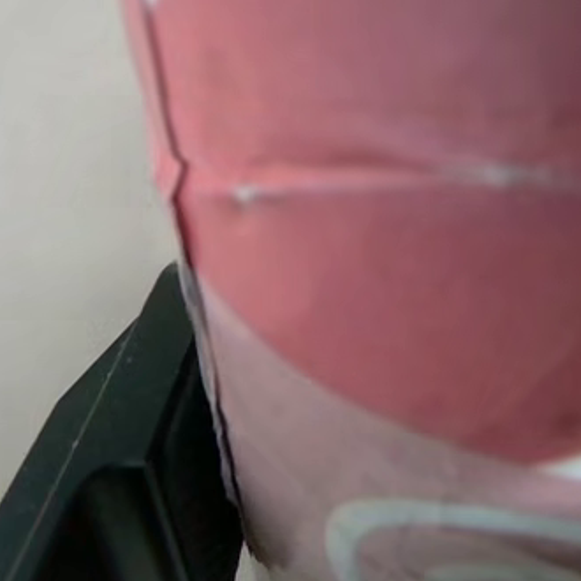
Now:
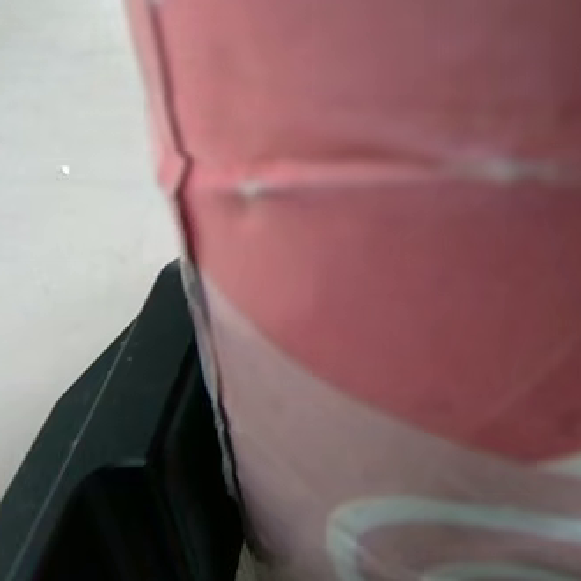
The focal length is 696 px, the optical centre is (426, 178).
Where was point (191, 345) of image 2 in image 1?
on the gripper
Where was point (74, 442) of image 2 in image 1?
on the gripper
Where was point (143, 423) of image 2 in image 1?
on the gripper
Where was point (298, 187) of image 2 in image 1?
moved
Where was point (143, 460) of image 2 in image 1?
on the gripper
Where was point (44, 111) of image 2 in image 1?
out of view
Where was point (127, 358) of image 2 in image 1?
on the gripper
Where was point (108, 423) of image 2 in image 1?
on the gripper
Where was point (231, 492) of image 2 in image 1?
on the gripper
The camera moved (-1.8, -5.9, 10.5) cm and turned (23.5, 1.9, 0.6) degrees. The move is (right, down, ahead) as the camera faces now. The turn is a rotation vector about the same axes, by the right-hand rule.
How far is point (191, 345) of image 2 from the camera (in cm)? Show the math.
Match in image 1: it moves with the camera, so can't triangulate
Estimated depth: about 6.6 cm
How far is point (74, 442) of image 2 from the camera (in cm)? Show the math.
Match in image 1: it moves with the camera, so can't triangulate
Estimated depth: about 6.0 cm
